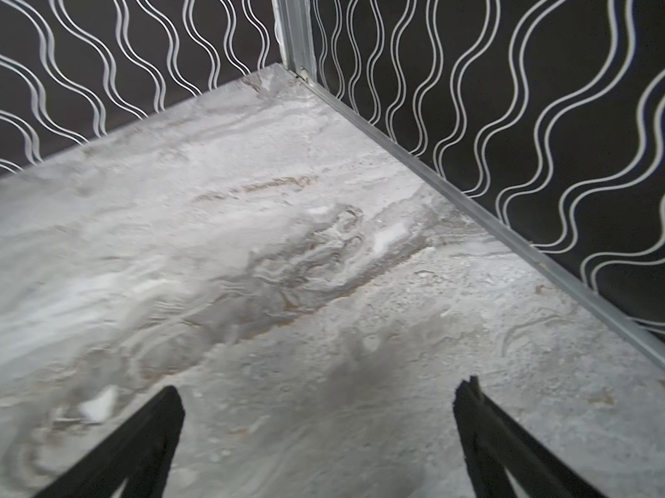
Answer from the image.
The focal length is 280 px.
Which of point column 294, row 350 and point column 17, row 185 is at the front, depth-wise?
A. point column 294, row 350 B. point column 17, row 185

A. point column 294, row 350

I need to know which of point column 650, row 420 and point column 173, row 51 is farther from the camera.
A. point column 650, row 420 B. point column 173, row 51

B. point column 173, row 51

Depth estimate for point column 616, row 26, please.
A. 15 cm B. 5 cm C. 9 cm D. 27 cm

A. 15 cm

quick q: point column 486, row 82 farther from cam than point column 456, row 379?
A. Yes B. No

A. Yes

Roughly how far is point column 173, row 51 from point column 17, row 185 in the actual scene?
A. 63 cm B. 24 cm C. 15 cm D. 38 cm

B. 24 cm

